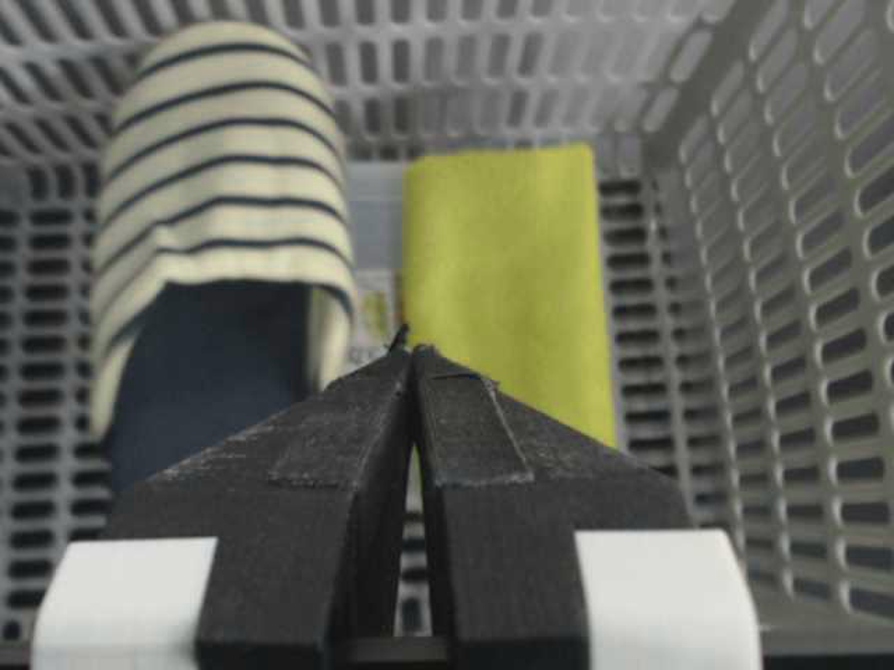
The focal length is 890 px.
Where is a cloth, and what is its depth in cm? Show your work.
Pixel: (503, 279)
Opposite edges: (400, 309), (605, 292)
Span in the image = √((605 - 400)² + (309 - 292)²) = 206 px
True span ≈ 8.2 cm
Distance = focal length × true span / span in the image = 890 × 8.2 / 206 = 35.4 cm
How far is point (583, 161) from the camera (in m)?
0.359
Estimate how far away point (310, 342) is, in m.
0.345
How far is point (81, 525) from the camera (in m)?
0.402
